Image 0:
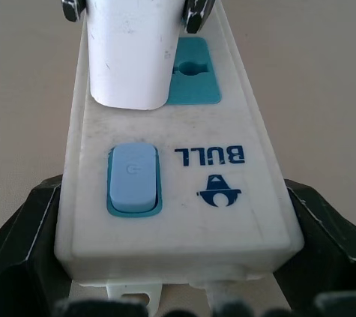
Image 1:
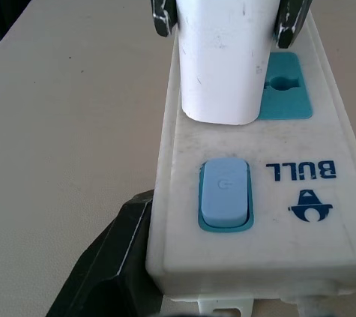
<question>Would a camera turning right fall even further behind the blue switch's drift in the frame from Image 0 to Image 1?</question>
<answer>no</answer>
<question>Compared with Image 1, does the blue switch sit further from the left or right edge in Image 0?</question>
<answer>right</answer>
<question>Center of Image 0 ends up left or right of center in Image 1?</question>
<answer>right</answer>
